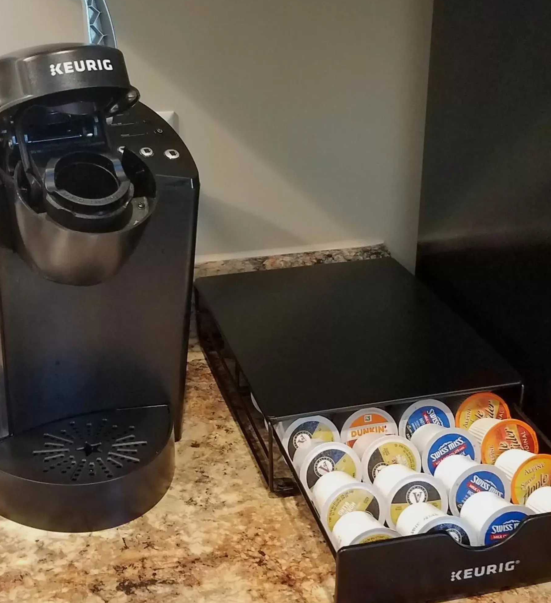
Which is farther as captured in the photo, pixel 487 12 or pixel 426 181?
pixel 426 181

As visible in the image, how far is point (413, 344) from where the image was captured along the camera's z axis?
82 cm

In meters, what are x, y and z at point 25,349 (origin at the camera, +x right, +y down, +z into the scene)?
(-0.21, 0.04, 0.65)

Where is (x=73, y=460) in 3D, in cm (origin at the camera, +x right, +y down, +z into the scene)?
(-17, 13, 66)

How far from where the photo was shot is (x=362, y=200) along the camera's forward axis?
1.03 m

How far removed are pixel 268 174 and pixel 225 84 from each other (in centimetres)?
13

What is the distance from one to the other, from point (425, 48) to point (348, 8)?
0.11m

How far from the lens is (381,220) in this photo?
1048 millimetres

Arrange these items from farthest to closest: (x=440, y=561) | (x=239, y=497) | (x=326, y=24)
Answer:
1. (x=326, y=24)
2. (x=239, y=497)
3. (x=440, y=561)

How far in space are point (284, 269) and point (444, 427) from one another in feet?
1.12

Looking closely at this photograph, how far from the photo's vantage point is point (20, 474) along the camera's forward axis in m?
0.65

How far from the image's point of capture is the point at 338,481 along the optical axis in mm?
642

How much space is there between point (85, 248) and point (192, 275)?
0.49 ft

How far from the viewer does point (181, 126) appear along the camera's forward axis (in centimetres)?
92

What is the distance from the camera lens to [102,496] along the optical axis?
65 cm

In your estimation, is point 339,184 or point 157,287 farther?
point 339,184

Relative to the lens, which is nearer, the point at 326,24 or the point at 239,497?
the point at 239,497

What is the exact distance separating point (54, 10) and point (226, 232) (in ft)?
1.09

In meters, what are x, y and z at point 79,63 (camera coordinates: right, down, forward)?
(-0.13, -0.16, 0.51)

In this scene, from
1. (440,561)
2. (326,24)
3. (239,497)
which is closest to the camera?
(440,561)

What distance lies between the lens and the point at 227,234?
39.3 inches

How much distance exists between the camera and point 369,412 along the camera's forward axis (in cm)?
73

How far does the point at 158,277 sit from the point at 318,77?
405 mm
